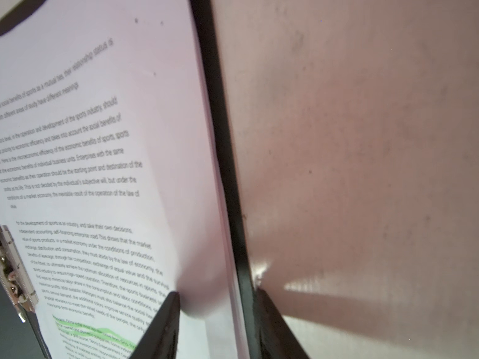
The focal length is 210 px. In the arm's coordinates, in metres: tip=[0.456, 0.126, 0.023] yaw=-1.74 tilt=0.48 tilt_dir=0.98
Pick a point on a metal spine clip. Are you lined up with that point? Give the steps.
Metal spine clip: at (9, 267)
Going straight down, the gripper lands at: (217, 291)
Gap right in the picture ~ -0.214 m
Gap up in the picture ~ -0.050 m (measured parallel to the ground, though from here the point appears above the landing spot)
Picture right, in the arm's axes = (cos(yaw), sin(yaw)) = (cos(-1.74), sin(-1.74)) = (-0.168, -0.986)
Picture up, in the arm's axes = (-sin(yaw), cos(yaw)) = (0.986, -0.168)
Move = gap right * picture right + gap up * picture up = -0.214 * (-0.168, -0.986) + (-0.050) * (0.986, -0.168) = (-0.013, 0.219) m
Goal = tip + move = (0.456, 0.126) + (-0.013, 0.219) = (0.443, 0.345) m
Distance to move = sqrt((-0.013)**2 + 0.219**2) = 0.219 m
Lined up (within 0.02 m)? 0.219 >= 0.02, so no
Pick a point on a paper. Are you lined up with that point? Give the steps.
Paper: at (79, 99)
Going straight down, the gripper lands at: (217, 291)
Gap right in the picture ~ -0.067 m
Gap up in the picture ~ 0.084 m
Picture right, in the arm's axes = (cos(yaw), sin(yaw)) = (cos(-1.74), sin(-1.74)) = (-0.168, -0.986)
Picture up, in the arm's axes = (-sin(yaw), cos(yaw)) = (0.986, -0.168)
Move = gap right * picture right + gap up * picture up = -0.067 * (-0.168, -0.986) + 0.084 * (0.986, -0.168) = (0.094, 0.052) m
Goal = tip + move = (0.456, 0.126) + (0.094, 0.052) = (0.550, 0.178) m
Distance to move = sqrt(0.094**2 + 0.052**2) = 0.107 m
Lined up (within 0.02 m)? 0.107 >= 0.02, so no
